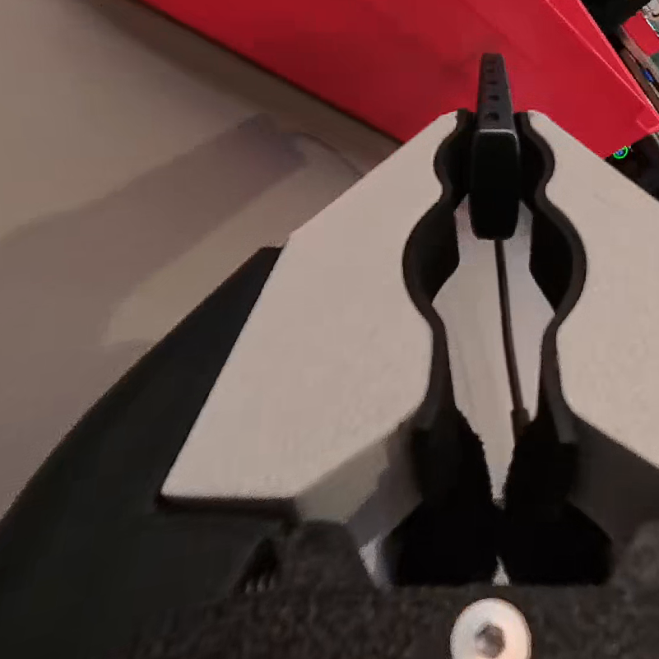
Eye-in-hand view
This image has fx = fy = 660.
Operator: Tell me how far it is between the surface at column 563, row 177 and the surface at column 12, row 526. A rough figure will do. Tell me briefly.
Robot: 0.08m or so.
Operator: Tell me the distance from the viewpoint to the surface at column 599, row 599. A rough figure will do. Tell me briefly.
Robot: 0.05m or so.
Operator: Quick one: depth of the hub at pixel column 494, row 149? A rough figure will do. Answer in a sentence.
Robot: It's about 0.11m away.
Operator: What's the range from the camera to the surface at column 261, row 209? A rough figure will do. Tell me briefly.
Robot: About 0.22m.
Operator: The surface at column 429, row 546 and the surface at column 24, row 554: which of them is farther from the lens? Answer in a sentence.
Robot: The more distant is the surface at column 429, row 546.
